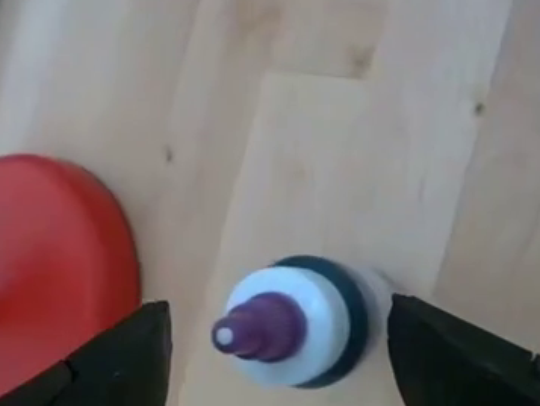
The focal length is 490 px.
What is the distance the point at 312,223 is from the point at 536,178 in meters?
0.083

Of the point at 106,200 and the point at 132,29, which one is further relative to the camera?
the point at 132,29

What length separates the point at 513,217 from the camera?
18.0cm

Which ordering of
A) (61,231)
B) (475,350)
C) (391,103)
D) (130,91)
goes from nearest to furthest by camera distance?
(475,350), (391,103), (61,231), (130,91)

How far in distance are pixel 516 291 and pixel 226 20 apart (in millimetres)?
174

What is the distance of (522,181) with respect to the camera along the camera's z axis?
0.593ft

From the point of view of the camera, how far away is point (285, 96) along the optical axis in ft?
0.730

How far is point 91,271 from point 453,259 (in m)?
0.152

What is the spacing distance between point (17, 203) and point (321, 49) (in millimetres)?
165

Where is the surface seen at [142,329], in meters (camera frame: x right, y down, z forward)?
(-0.023, 0.022, 0.085)

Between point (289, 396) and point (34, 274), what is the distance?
0.133 m

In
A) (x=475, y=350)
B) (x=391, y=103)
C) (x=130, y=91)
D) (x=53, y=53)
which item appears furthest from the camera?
(x=53, y=53)

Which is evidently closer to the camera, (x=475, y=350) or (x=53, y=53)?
(x=475, y=350)

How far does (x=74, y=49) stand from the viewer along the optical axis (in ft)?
0.922

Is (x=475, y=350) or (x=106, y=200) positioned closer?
(x=475, y=350)

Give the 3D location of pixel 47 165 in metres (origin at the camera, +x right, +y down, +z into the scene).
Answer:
(-0.112, -0.019, 0.240)

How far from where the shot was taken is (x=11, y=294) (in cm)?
22.9

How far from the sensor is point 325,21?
0.725ft

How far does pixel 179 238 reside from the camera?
9.11 inches

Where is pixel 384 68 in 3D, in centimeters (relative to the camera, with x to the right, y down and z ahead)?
(4.7, -5.5, 20.7)

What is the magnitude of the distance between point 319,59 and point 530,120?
0.086m

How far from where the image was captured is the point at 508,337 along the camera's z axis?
0.570ft

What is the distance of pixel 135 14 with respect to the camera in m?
0.266
